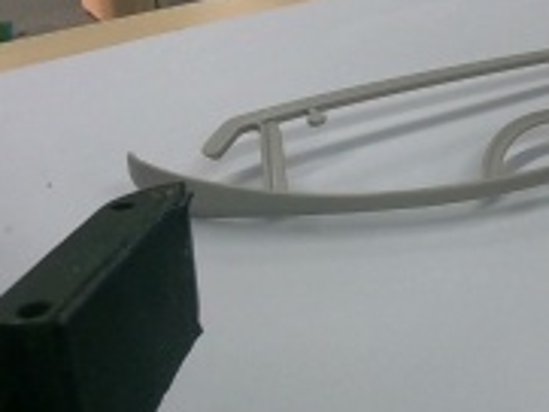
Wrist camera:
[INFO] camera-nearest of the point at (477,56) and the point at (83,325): point at (83,325)
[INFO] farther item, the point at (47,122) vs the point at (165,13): point at (165,13)
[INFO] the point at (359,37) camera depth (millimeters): 478
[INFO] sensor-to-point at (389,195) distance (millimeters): 301
